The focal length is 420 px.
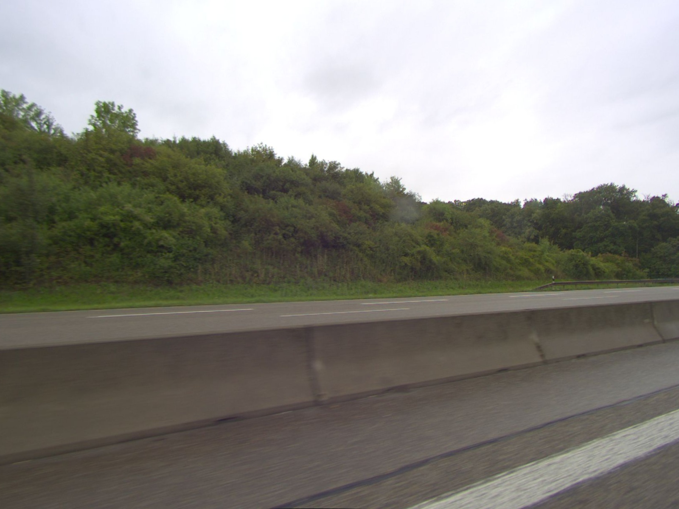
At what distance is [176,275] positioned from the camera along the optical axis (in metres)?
24.4

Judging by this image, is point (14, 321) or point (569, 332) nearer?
point (569, 332)

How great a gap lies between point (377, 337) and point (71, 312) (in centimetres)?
1465

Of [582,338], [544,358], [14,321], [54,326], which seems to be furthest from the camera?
[14,321]

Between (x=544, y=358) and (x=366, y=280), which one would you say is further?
(x=366, y=280)

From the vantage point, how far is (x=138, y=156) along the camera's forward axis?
30719mm

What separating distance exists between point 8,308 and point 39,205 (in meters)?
5.97

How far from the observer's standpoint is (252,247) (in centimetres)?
3000

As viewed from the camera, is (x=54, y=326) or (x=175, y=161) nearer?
(x=54, y=326)

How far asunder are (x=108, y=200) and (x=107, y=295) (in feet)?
20.1

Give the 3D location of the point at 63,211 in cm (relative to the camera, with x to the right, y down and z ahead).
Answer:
(-1586, -239, 2326)

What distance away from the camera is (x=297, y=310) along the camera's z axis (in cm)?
1535

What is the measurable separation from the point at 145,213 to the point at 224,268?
18.9 feet

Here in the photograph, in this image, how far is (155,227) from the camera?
24953 millimetres

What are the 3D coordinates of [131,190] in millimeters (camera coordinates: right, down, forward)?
(-12776, -3788, 25100)

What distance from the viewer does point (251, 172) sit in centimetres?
3847

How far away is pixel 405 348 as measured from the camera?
534 cm

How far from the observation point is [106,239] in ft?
76.6

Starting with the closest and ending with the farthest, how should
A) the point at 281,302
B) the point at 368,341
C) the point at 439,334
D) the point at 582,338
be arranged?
the point at 368,341 < the point at 439,334 < the point at 582,338 < the point at 281,302

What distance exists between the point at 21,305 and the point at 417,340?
18608 millimetres

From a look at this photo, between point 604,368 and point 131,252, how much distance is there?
23653 millimetres

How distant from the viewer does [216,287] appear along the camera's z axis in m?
24.9

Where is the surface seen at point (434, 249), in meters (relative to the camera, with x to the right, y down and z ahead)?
(8.79, -0.44, 39.37)
